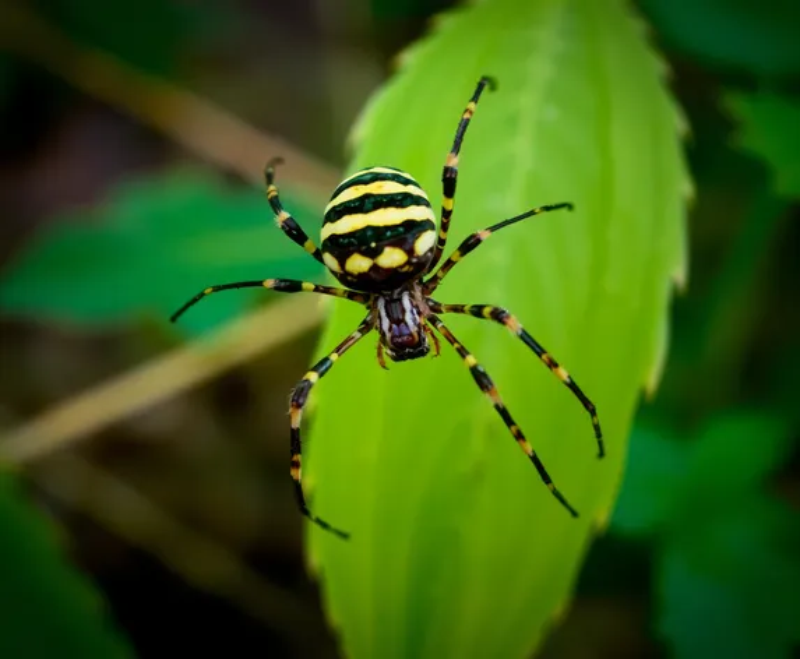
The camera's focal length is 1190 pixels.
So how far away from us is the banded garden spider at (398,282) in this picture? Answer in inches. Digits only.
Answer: 4.6
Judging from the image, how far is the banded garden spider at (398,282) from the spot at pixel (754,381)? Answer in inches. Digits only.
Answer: 1.8
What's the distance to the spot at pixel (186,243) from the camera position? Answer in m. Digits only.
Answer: 0.158
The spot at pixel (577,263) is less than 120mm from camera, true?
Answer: yes
